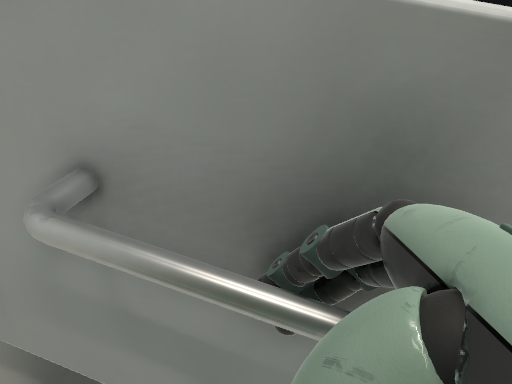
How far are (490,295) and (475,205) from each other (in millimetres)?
91

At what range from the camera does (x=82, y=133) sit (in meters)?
0.19

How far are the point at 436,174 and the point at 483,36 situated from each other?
4.4 centimetres

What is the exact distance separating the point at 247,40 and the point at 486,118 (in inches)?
3.09

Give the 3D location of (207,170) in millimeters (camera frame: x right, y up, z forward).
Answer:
(-19, 8, 178)

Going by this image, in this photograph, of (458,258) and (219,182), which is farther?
(219,182)

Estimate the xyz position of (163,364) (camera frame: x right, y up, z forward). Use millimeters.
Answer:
(-50, -93, 245)

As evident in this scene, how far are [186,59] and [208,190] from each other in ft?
0.17

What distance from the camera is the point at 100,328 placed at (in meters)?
0.25

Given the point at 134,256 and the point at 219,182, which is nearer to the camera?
the point at 134,256

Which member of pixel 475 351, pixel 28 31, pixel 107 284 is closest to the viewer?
pixel 475 351

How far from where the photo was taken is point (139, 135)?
0.18 metres

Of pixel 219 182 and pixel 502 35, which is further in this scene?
pixel 219 182

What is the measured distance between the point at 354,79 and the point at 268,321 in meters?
0.08

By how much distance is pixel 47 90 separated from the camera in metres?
0.19

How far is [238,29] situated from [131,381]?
0.688 feet

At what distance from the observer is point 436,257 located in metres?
0.08

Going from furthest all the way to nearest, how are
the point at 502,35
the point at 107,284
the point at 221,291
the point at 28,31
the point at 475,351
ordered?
the point at 107,284 → the point at 28,31 → the point at 221,291 → the point at 502,35 → the point at 475,351

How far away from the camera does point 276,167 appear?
0.550 feet

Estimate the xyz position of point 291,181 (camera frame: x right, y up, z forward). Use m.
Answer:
(0.013, 0.004, 0.168)

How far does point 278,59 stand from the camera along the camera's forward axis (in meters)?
0.15

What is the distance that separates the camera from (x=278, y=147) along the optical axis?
164mm

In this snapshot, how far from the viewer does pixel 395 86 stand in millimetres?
141
